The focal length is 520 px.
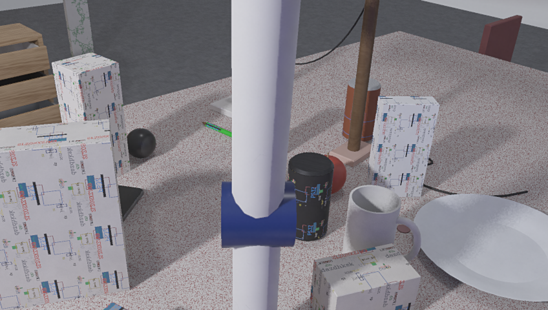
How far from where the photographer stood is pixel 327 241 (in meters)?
0.793

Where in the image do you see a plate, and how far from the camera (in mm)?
[488, 243], 795 mm

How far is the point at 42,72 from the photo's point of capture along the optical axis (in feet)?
7.045

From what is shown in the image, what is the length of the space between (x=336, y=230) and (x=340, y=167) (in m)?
0.115

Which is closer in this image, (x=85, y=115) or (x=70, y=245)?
(x=70, y=245)

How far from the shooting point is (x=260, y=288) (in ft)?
1.715

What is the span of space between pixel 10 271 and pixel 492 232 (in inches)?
26.93

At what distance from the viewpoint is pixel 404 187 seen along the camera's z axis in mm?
897

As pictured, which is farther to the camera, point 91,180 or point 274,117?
point 91,180

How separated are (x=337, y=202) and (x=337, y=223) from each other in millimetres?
60

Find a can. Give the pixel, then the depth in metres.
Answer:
[311, 193], 0.743 metres

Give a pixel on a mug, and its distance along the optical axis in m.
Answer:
(375, 224), 0.684 m

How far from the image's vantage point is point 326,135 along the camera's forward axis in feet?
3.610

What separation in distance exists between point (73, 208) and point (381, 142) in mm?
481

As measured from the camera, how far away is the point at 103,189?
1.988ft

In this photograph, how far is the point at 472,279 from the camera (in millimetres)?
708

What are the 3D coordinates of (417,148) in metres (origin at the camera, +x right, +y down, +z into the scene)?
(0.235, -0.011, 0.860)

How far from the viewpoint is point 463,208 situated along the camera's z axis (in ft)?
2.825

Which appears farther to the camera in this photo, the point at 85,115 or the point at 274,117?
the point at 85,115

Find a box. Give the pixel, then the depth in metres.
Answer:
[364,281], 0.618 metres

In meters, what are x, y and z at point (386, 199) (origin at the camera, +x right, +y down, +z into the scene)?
(0.157, 0.062, 0.734)
